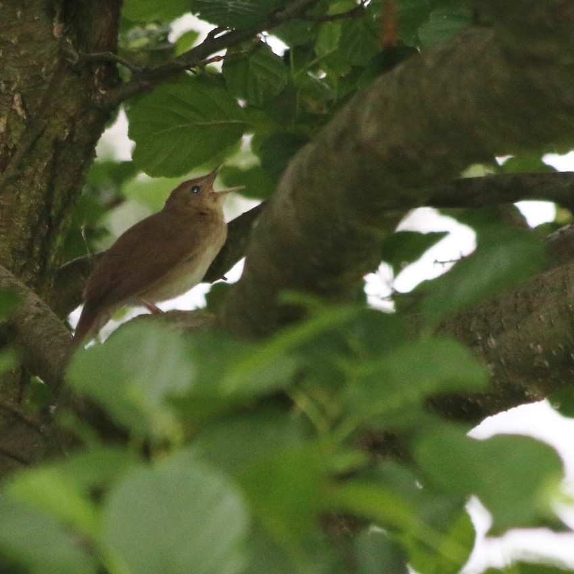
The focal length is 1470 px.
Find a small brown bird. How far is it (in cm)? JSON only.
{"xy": [157, 255], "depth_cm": 99.5}
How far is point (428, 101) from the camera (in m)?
0.515
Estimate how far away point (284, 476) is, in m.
0.441
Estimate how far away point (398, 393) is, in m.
0.452
